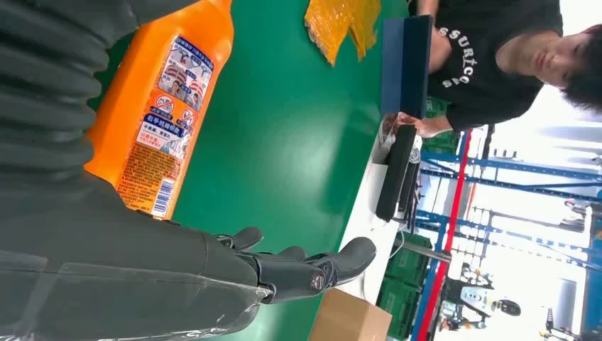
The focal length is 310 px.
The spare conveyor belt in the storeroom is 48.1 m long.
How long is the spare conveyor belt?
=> 48.1 m
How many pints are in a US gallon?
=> There are 8 US pints in a US gallon.
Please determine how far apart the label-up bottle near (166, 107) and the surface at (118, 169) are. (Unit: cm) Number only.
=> 7
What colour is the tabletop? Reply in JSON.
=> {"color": "green"}
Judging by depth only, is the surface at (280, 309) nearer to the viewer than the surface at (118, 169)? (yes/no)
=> no
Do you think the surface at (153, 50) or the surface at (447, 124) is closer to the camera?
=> surface at (153, 50)
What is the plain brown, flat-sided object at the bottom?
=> It looks like a cardboard box.
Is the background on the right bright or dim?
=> It is very bright and partly overexposed.
